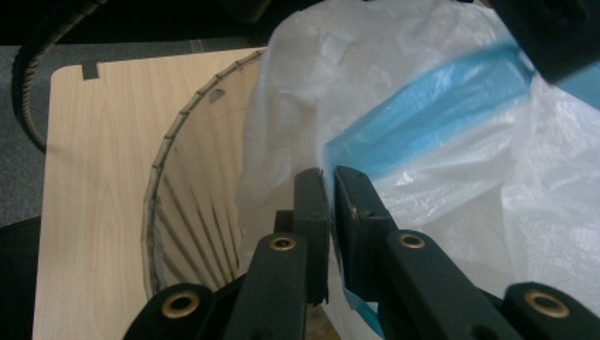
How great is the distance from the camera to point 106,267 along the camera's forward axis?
1.062 feet

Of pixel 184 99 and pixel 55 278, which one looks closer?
pixel 55 278

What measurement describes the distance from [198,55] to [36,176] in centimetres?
89.8

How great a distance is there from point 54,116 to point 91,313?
282 mm

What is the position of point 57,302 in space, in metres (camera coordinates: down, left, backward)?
(0.130, 0.237, -0.299)

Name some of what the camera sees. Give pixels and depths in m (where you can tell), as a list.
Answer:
- bag [425, 142]
- worktop [99, 176]: 0.382 m

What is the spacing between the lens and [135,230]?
351 mm

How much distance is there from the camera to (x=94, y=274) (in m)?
0.318

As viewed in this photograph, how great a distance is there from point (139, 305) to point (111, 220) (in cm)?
10.6

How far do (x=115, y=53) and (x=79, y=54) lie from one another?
0.142 meters

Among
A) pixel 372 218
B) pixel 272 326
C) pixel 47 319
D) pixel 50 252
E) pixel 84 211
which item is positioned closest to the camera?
pixel 272 326

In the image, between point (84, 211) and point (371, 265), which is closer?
point (371, 265)

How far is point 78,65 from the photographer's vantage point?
48.4 cm

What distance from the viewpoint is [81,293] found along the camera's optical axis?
0.306 m

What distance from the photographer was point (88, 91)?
1.499ft

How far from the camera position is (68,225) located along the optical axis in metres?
0.342

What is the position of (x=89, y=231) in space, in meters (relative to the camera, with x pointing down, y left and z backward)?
(0.069, 0.235, -0.342)

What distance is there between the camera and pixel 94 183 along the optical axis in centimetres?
37.5
